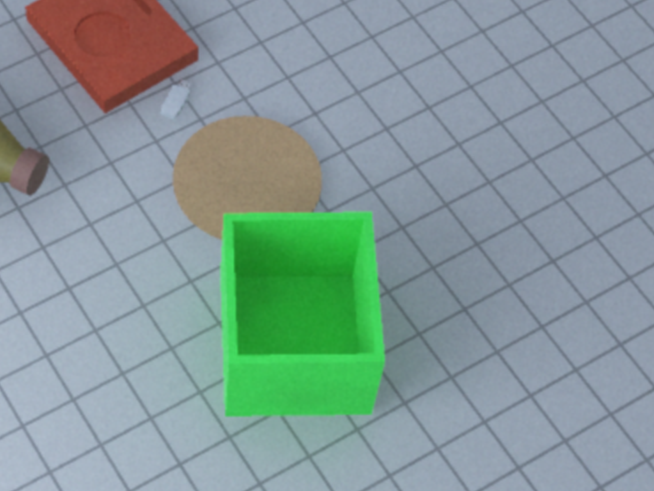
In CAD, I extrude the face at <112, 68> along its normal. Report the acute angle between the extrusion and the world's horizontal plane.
About 90°

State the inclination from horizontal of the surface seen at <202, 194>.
About 0°

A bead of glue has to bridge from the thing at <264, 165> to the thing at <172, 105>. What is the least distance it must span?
About 0.8 in

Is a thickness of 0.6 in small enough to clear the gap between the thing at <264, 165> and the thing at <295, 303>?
Yes

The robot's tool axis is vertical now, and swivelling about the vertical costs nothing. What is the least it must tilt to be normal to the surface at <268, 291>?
About 0°

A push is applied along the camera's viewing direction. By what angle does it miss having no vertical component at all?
About 59°

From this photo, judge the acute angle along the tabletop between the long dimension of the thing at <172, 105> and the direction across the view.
About 68°

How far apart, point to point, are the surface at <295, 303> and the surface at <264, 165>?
About 4.3 in

